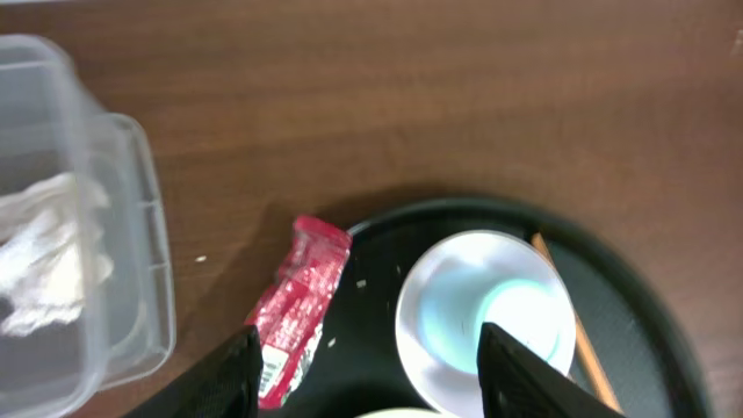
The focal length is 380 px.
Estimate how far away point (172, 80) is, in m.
0.309
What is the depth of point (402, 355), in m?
0.261
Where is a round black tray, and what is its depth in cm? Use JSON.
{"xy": [354, 384], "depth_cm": 27.1}
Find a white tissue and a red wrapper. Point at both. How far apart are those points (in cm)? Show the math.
White tissue: pixel (40, 228), depth ≈ 23.7 cm
Red wrapper: pixel (287, 314), depth ≈ 24.7 cm
Gap across the image ≈ 16.6 cm
Depth gap = 24.7 − 23.7 = 1.0 cm
Straight-line distance = √(gap across the image² + depth gap²) = √(16.6² + 1.0²) = 16.6 cm
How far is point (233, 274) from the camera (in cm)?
28.1
